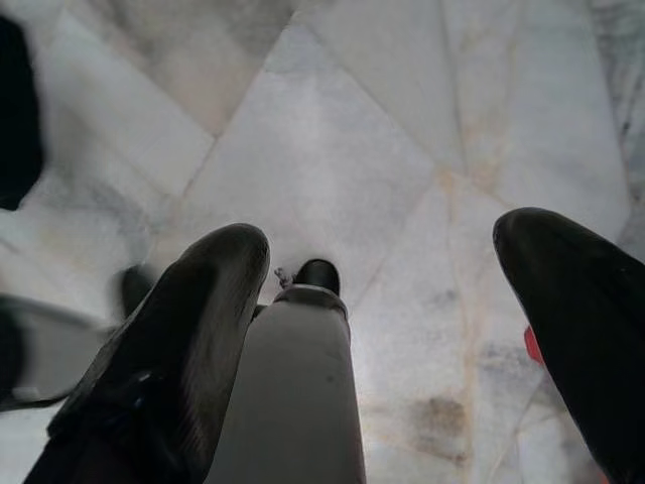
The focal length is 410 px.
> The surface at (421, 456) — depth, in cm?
62.4 cm
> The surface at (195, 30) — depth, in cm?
59.8 cm
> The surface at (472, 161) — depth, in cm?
61.3 cm
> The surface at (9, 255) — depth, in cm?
60.1 cm
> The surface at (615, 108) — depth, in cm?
61.5 cm
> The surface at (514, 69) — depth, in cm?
61.1 cm
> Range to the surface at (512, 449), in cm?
63.2 cm
